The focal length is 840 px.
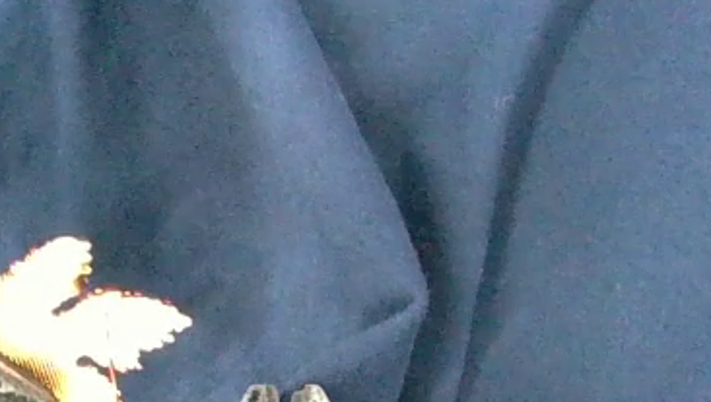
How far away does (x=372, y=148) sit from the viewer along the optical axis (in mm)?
196

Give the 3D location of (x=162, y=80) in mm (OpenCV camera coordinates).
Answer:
(-48, -29, 208)

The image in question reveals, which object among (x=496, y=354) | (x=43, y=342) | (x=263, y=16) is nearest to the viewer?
(x=43, y=342)

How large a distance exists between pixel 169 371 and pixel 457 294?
70 mm

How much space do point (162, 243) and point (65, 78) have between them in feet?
0.164

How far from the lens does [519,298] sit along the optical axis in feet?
0.606

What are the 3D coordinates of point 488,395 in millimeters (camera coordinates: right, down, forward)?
(29, 43, 182)

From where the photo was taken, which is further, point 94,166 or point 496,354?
point 94,166

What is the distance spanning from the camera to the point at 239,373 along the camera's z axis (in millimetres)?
192

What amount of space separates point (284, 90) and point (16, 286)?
79 millimetres

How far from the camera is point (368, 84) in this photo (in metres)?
0.199

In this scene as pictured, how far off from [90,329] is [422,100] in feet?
0.293

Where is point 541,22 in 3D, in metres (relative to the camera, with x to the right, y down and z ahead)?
(0.040, -0.039, 0.194)

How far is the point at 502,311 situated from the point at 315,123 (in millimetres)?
61

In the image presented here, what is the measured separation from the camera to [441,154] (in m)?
0.192

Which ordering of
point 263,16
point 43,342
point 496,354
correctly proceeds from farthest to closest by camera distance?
point 263,16
point 496,354
point 43,342

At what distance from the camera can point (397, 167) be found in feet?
0.635

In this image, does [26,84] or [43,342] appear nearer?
[43,342]

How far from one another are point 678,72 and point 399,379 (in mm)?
89

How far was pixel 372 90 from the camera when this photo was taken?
0.198 meters

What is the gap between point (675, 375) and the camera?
0.578 feet

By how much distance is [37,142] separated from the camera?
8.32 inches

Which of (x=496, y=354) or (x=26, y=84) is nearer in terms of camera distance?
(x=496, y=354)
